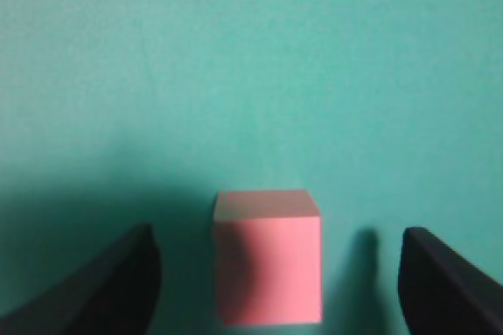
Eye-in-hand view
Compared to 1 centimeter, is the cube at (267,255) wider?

Yes.

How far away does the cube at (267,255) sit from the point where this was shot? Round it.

Roughly 12 centimeters.

